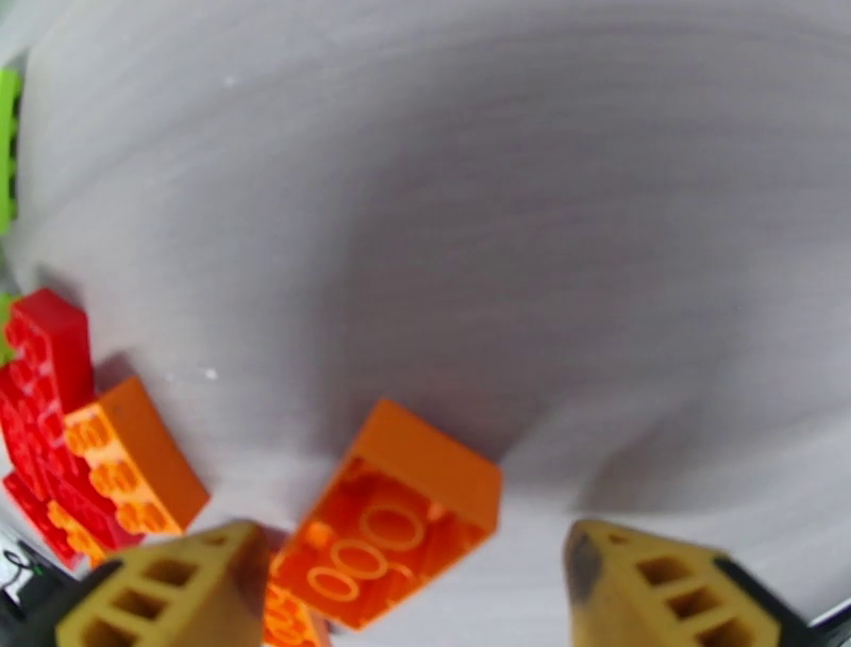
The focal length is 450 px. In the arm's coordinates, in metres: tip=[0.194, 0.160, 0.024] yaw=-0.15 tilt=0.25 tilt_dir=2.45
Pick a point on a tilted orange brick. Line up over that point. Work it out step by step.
Tilted orange brick: at (394, 521)
Spot straight below the gripper: (431, 547)
Gap right in the image ≈ -0.007 m
Gap up in the image ≈ 0.010 m
Image right, in the arm's axes = (cos(yaw), sin(yaw)) = (cos(-0.15), sin(-0.15)) = (0.989, -0.149)
Image up, in the arm's axes = (-sin(yaw), cos(yaw)) = (0.149, 0.989)
Move = gap right · image right + gap up · image up = -0.007 · (0.989, -0.149) + 0.010 · (0.149, 0.989) = (-0.005, 0.011) m
Goal = tip + move = (0.194, 0.160) + (-0.005, 0.011) = (0.189, 0.171) m
Length of the move = √((-0.005)² + 0.011²) = 0.012 m
Lined up already (within 0.02 m)? 0.012 < 0.02, so yes
